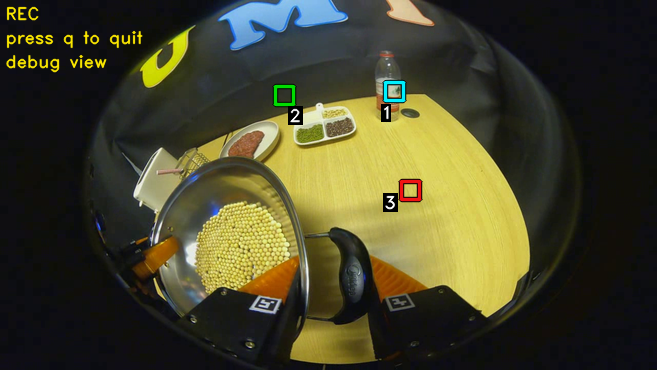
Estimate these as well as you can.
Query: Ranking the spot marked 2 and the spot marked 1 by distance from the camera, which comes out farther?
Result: spot marked 2
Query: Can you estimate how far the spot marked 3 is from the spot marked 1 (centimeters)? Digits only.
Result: 26.2
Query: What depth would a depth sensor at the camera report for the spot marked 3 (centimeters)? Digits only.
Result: 26.0
